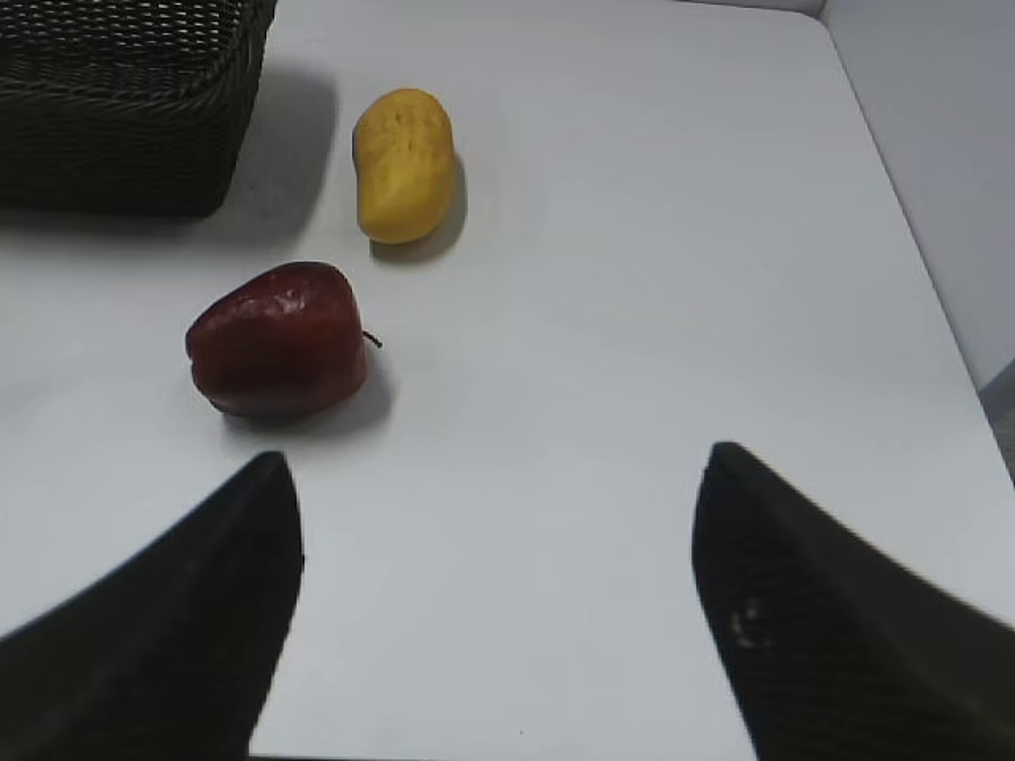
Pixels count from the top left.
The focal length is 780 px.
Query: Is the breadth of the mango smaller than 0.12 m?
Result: yes
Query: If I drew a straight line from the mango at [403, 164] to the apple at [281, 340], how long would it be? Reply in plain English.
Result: Best guess: 0.147 m.
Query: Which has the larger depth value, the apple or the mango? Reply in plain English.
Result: the mango
